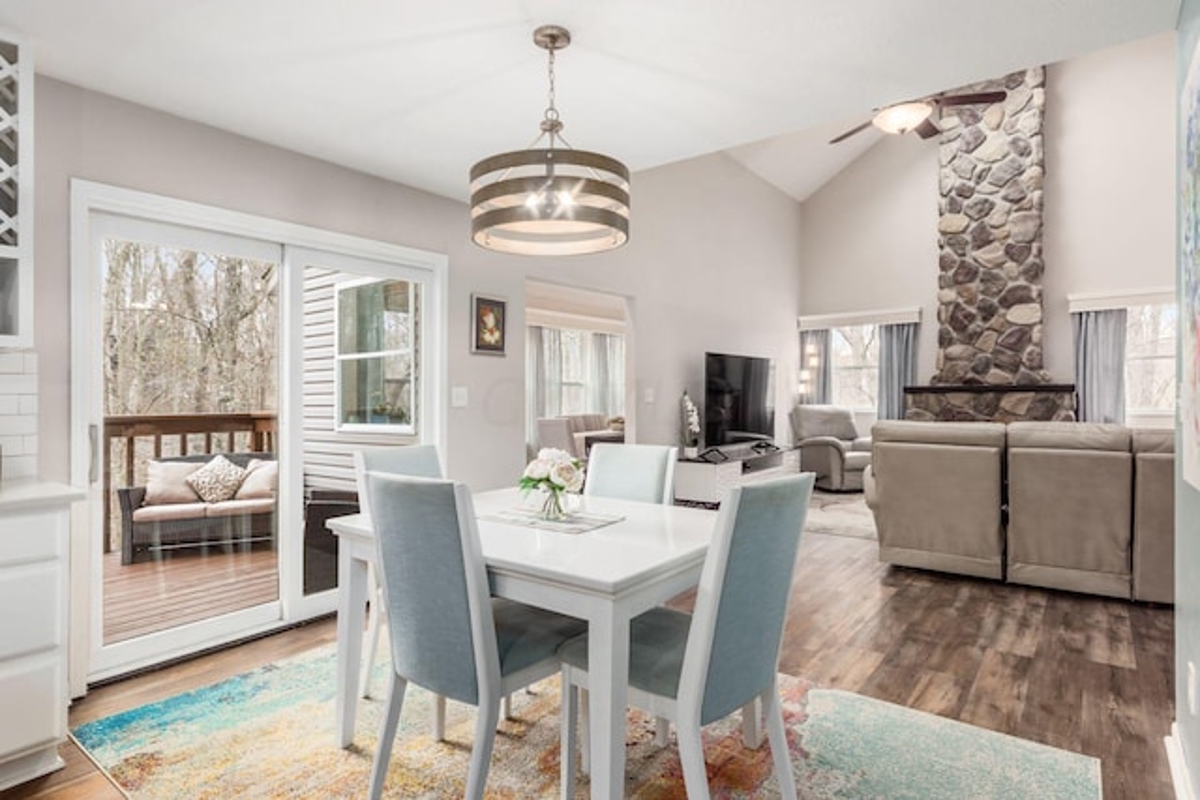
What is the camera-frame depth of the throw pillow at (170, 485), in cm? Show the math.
Edge pixels: (144, 498), (199, 498)
Actual span parallel to the image plane ≈ 23.9 cm
Apparent span = 199 − 144 = 55 px
Focal length ≈ 680 px
Distance from the camera = focal length × actual span ÷ apparent span = 680 × 23.9 ÷ 55 = 295.5 cm
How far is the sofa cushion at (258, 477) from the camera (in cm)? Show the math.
Edge pixels: (235, 494), (275, 494)
Actual span parallel to the image plane ≈ 18.9 cm
Apparent span = 275 − 235 = 40 px
Distance from the camera = focal length × actual span ÷ apparent span = 680 × 18.9 ÷ 40 = 321.3 cm
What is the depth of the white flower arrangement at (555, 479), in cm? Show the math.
Edge pixels: (551, 447), (551, 520)
Actual span parallel to the image plane ≈ 23.9 cm
Apparent span = 520 − 447 = 73 px
Distance from the camera = focal length × actual span ÷ apparent span = 680 × 23.9 ÷ 73 = 222.6 cm
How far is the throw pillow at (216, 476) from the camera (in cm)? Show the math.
Edge pixels: (199, 499), (244, 467)
Actual span parallel to the image plane ≈ 25.2 cm
Apparent span = √((244 − 199)² + (499 − 467)²) = 55 px
Distance from the camera = focal length × actual span ÷ apparent span = 680 × 25.2 ÷ 55 = 311.6 cm
